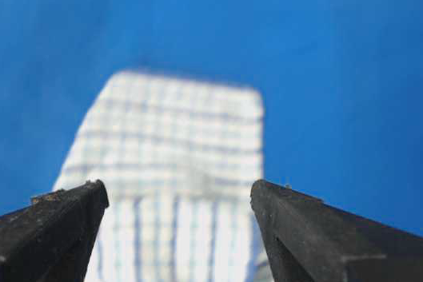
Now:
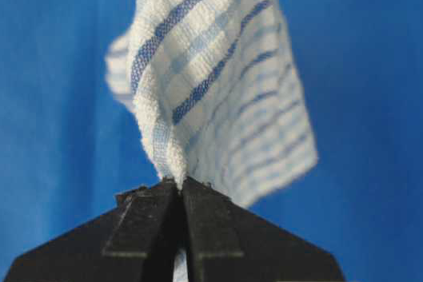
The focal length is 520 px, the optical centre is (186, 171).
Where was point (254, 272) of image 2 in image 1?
on the gripper
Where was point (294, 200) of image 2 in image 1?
hidden
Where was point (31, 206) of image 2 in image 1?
hidden
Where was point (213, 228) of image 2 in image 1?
on the gripper
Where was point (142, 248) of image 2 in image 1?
on the gripper
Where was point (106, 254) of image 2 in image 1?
on the gripper
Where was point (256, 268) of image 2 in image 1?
on the gripper
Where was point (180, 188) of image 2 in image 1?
on the gripper
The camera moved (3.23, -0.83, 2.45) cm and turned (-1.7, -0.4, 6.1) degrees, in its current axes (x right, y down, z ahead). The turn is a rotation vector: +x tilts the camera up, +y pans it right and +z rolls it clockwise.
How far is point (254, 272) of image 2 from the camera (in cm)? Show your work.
In image 1: it moves with the camera, so can't triangulate
Estimated depth: about 8.3 cm
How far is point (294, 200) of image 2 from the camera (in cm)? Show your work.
In image 1: hidden, so can't triangulate
Estimated depth: about 37.4 cm
